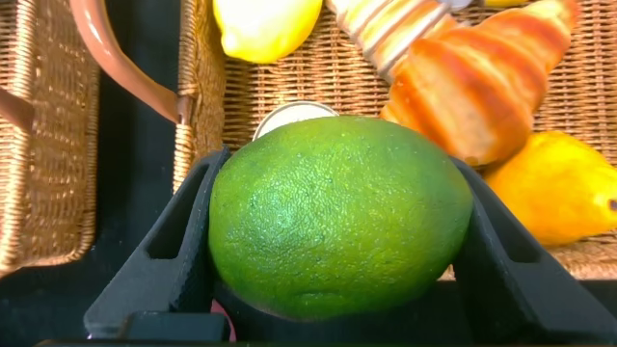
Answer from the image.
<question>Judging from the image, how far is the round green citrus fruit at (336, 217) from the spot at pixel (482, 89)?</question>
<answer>130 millimeters</answer>
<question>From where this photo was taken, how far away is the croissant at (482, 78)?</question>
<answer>158 millimeters</answer>
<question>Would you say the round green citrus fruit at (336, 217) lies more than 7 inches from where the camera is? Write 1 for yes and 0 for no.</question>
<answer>0</answer>
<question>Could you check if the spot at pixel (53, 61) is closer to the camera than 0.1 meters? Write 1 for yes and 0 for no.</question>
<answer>0</answer>
